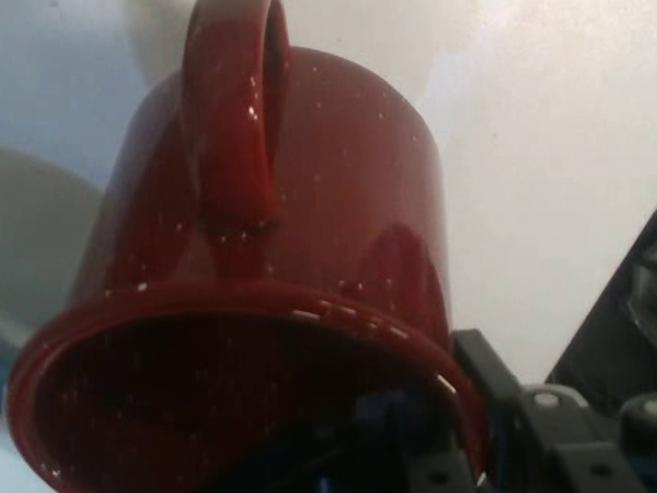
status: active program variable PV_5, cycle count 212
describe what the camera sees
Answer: A shiny dark red mug fills much of the view, with its handle toward the top and its open rim toward the bottom. It's against a pale, whitish surface. Black mechanical parts, likely the gripper, show at the lower right.
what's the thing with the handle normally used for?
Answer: Drinking hot beverages
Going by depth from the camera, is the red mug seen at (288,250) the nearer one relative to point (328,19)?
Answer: Yep.
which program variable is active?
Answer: The active program variable is PV_5.
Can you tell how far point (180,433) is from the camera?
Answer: Approximately 8 inches.
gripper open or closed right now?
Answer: Can't tell from this view
